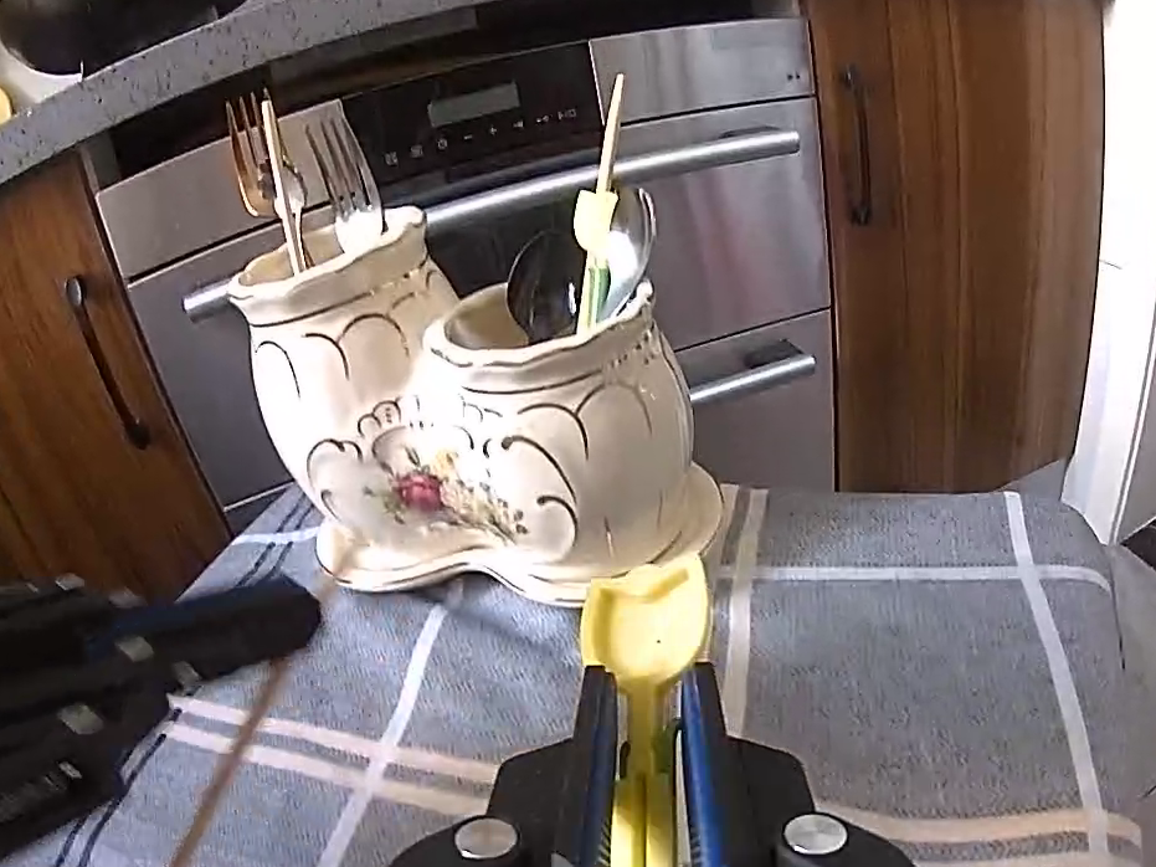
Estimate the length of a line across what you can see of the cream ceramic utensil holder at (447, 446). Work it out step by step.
Physical size ≈ 15.4 cm
Opposite edges: (413, 210), (536, 599)
Apparent size = √((536 − 413)² + (599 − 210)²) = 408 px
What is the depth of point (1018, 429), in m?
0.921
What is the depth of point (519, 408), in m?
0.242
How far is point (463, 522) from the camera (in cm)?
29.3
